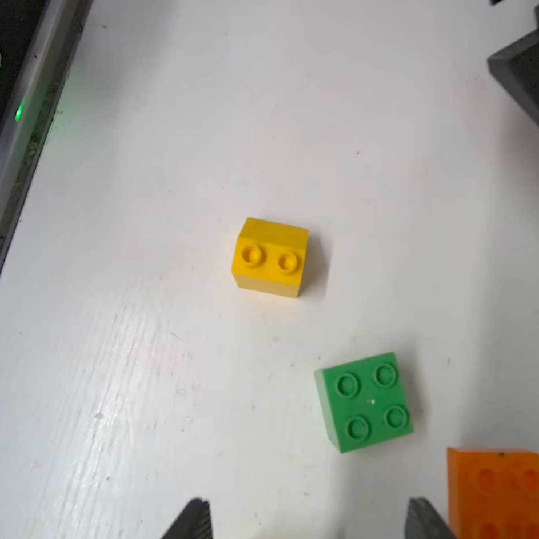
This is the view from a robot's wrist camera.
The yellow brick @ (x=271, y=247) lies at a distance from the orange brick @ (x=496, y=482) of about 13 cm.
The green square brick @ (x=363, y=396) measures 3 cm across.
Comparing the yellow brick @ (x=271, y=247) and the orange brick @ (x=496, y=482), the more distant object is the yellow brick.
